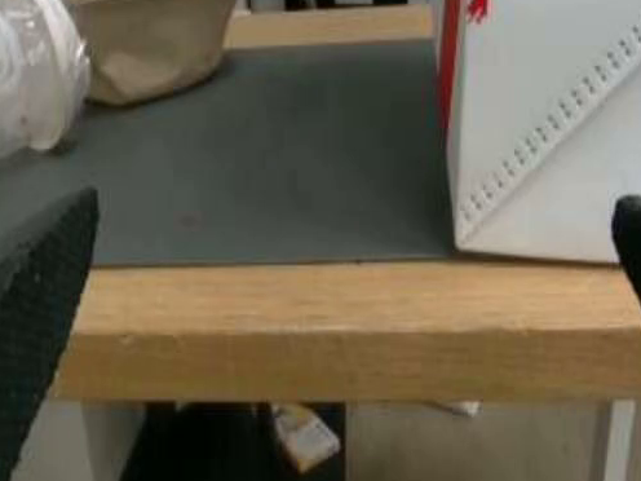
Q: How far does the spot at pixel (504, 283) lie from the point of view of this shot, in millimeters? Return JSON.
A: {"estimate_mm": 208}
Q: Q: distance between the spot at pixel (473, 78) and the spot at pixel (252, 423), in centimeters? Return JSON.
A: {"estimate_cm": 112.1}
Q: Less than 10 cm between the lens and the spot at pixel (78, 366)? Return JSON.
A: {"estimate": false}
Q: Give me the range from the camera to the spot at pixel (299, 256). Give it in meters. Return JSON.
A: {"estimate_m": 0.227}
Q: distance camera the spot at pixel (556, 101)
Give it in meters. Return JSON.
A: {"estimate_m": 0.202}
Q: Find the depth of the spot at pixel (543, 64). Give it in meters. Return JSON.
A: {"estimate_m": 0.200}
